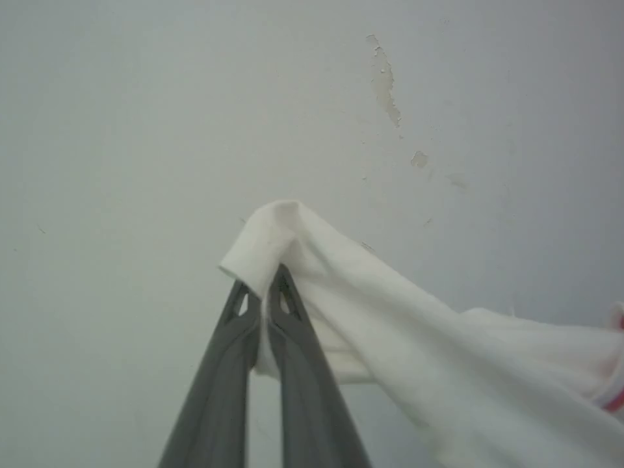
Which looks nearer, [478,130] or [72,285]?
[72,285]

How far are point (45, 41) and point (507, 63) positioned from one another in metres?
0.51

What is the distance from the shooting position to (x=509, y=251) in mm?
406

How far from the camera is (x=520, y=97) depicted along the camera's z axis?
0.38m

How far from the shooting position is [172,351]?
334mm

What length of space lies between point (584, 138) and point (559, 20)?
5.43 inches

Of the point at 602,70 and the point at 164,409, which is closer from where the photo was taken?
the point at 164,409

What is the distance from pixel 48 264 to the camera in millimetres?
316

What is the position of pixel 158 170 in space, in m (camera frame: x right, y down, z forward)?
(-0.161, -0.066, 0.321)

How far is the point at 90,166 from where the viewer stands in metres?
0.31

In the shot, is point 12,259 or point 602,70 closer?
point 12,259

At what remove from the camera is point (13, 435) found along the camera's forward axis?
13.28 inches

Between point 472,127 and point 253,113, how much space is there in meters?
0.25

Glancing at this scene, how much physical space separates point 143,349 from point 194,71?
12.08 inches

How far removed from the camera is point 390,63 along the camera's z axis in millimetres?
366

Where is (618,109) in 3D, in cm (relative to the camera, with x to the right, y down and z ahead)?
(36.0, -14.7, 39.7)

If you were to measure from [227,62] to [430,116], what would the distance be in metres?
0.23

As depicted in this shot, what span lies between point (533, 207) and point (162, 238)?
42.2 centimetres

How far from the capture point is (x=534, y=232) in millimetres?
406

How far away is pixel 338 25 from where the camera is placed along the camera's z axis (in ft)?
1.17

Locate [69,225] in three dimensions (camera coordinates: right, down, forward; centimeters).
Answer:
(-25.5, -0.8, 31.2)
